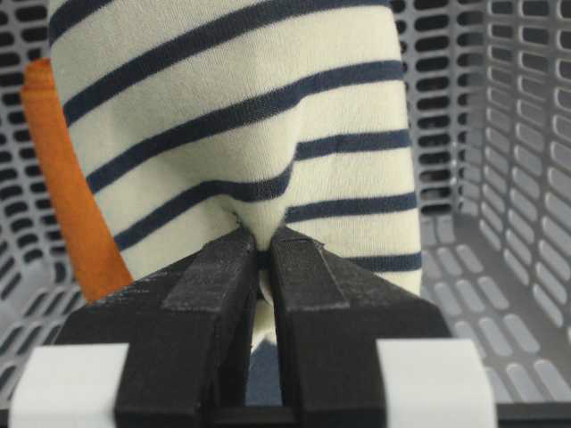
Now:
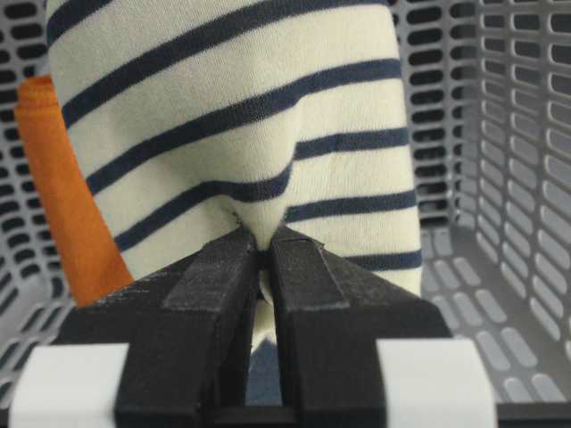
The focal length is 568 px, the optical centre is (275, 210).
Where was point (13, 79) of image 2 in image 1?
[18, 62]
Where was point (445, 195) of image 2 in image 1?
[449, 183]
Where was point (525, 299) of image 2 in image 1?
[528, 285]
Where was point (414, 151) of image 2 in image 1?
[419, 138]
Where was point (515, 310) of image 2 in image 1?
[517, 297]
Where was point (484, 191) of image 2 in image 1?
[489, 178]
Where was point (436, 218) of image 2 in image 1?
[439, 206]
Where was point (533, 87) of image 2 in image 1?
[540, 74]
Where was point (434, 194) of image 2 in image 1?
[437, 182]
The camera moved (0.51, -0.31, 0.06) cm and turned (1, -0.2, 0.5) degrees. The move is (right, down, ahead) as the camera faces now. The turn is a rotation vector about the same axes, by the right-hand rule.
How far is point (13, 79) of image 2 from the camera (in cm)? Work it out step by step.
In image 1: (18, 62)
Lens distortion: small
With the camera's turn undone = (18, 62) rotated by (-1, 0.2, -0.5) degrees = (20, 75)
Parallax in x = 20 − 13 = 7 px, too small to triangulate
Estimated depth ≈ 42.7 cm
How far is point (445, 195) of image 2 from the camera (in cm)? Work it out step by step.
In image 1: (449, 183)
Lens distortion: small
With the camera's turn undone = (449, 183) rotated by (-1, 0.2, -0.5) degrees = (451, 191)
Parallax in x = 451 − 445 = 6 px, too small to triangulate
Estimated depth ≈ 45.4 cm
